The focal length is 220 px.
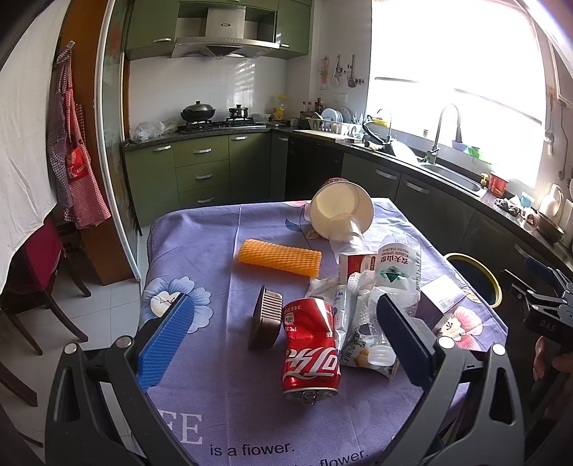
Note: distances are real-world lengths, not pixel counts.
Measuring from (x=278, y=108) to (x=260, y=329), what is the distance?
2407 mm

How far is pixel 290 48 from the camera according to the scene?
5.260 feet

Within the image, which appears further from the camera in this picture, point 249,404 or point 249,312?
point 249,312

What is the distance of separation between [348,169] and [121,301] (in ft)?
5.35

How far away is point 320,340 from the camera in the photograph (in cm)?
19.9

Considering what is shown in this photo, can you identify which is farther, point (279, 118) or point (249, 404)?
point (279, 118)

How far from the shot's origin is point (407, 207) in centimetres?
95.7

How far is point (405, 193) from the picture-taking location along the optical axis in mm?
943

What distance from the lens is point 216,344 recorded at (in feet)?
0.83

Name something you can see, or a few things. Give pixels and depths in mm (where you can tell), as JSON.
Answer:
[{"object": "red can", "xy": [311, 350], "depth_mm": 190}, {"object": "food packet", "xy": [358, 344], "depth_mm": 229}, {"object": "orange foam net", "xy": [279, 258]}, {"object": "brown ribbed tub", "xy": [266, 323], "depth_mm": 224}, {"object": "paper bowl", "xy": [342, 212], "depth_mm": 455}]

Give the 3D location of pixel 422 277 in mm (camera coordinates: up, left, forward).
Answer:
(-87, -281, 379)

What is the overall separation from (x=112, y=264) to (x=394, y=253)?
1.51 metres

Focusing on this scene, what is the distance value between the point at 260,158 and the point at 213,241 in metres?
1.63

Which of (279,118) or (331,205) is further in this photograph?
(279,118)

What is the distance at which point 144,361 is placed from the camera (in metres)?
0.06

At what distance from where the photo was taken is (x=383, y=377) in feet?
0.71

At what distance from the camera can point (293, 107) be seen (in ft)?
6.98

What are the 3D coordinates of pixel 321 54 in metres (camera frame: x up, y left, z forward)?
(1.848, -0.383, 1.670)
